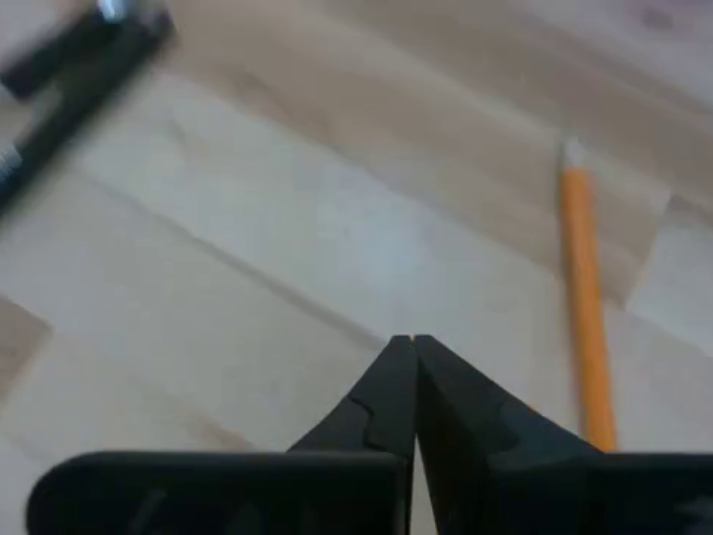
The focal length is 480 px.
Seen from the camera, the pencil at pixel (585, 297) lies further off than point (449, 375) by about 6 centimetres.
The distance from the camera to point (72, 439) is 14 centimetres.
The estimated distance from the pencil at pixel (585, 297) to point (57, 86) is 18 centimetres.
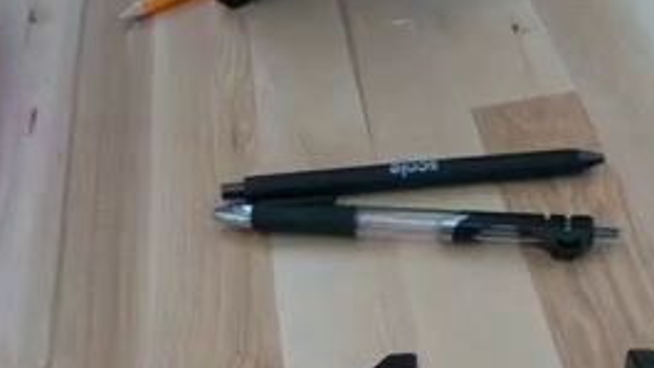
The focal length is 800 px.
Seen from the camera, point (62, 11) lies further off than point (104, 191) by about 9 centimetres.
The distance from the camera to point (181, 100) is 36 centimetres.
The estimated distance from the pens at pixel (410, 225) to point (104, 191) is 12 centimetres.
